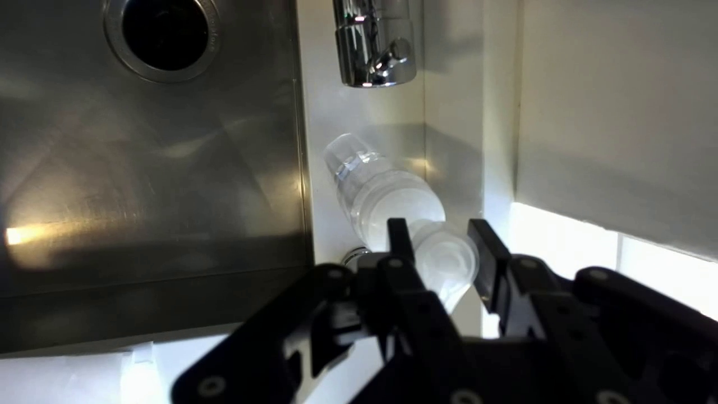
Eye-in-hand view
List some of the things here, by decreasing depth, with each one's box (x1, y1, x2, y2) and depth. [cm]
stainless steel sink: [0, 0, 312, 351], 46.4 cm
chrome faucet: [333, 0, 417, 88], 24.4 cm

